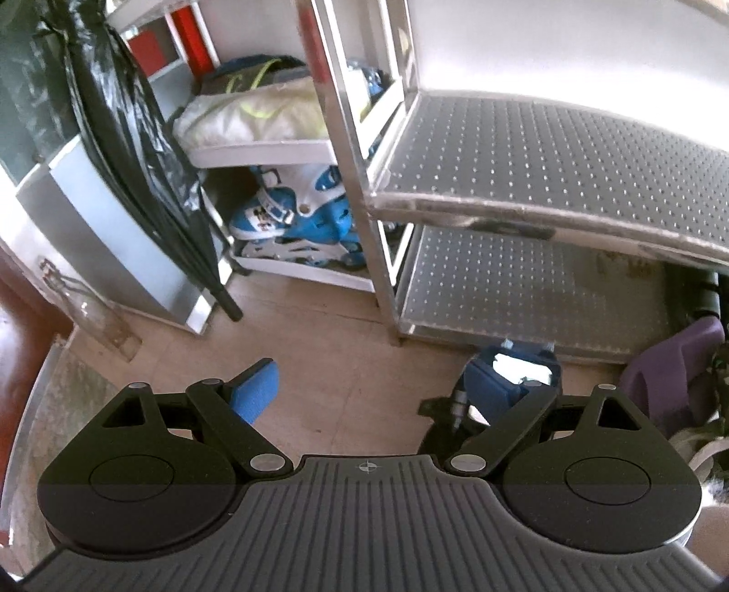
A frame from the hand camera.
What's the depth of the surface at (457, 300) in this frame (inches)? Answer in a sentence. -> The z-distance from the camera to the surface at (457, 300) is 22.3 inches.
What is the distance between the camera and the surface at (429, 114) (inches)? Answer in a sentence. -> From the viewpoint of this photo, the surface at (429, 114) is 17.4 inches away.
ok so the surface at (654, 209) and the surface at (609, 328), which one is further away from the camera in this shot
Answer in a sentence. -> In this photo, of the surface at (654, 209) and the surface at (609, 328), the more distant one is the surface at (609, 328).
